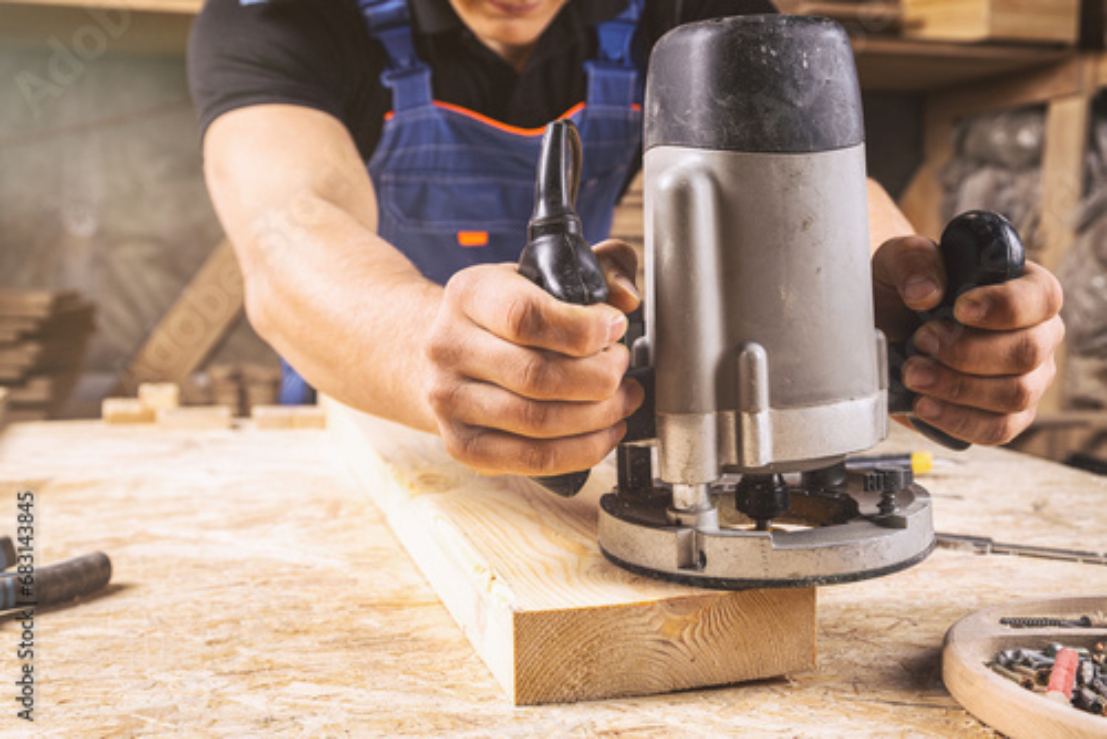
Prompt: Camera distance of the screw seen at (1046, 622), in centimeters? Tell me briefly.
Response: I'd estimate 78.5 centimetres.

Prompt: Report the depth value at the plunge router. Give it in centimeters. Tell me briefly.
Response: Its depth is about 74.1 centimetres.

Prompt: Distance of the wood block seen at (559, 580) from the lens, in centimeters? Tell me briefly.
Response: About 78.6 centimetres from the camera.

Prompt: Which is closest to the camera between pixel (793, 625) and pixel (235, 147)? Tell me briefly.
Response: Closer: pixel (793, 625)

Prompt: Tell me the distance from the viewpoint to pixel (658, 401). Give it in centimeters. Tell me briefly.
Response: 75.8 centimetres or so.

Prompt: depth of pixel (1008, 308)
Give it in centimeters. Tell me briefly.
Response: Looks like 82.8 centimetres.

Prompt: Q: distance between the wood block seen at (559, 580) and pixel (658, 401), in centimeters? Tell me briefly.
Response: They're about 10.6 centimetres apart.

